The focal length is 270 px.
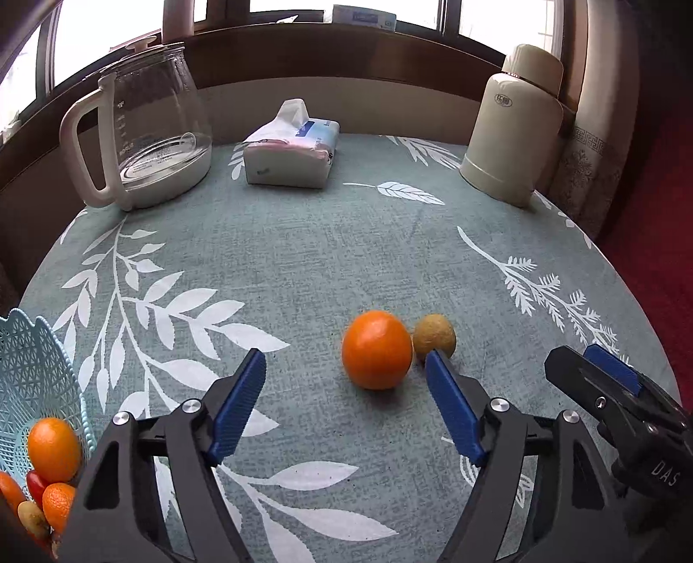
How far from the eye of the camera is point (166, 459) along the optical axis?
3.71 inches

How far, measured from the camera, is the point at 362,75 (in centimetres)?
39.3

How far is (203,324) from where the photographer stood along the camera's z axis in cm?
15.3

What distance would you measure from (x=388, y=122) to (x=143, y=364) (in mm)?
561

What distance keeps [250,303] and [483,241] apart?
21.7 cm

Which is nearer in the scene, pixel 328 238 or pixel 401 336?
pixel 401 336

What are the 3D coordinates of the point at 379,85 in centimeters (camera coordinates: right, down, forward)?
(7.0, -38.9, 41.5)

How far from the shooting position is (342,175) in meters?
0.301

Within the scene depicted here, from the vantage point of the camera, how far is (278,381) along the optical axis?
0.137m

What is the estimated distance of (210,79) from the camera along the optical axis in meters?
0.324

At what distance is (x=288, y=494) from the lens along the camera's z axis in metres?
0.096

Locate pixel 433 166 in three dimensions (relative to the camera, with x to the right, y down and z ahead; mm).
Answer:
(136, -179, 362)

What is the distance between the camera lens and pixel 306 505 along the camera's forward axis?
93 millimetres

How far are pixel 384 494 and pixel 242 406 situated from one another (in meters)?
0.083

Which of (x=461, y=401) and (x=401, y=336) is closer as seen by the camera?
(x=461, y=401)

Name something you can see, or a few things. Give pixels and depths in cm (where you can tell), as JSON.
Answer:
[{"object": "tissue pack", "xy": [290, 150], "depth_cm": 24.5}, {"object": "orange", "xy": [376, 349], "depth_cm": 12.4}, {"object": "cream thermos", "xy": [516, 126], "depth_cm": 24.8}, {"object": "glass kettle", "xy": [143, 130]}, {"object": "smaller yellow-brown fruit", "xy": [434, 336], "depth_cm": 14.0}, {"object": "light-blue lattice basket", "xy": [39, 373]}]

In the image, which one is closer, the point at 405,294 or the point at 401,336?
the point at 401,336

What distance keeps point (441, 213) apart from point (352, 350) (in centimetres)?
19.2
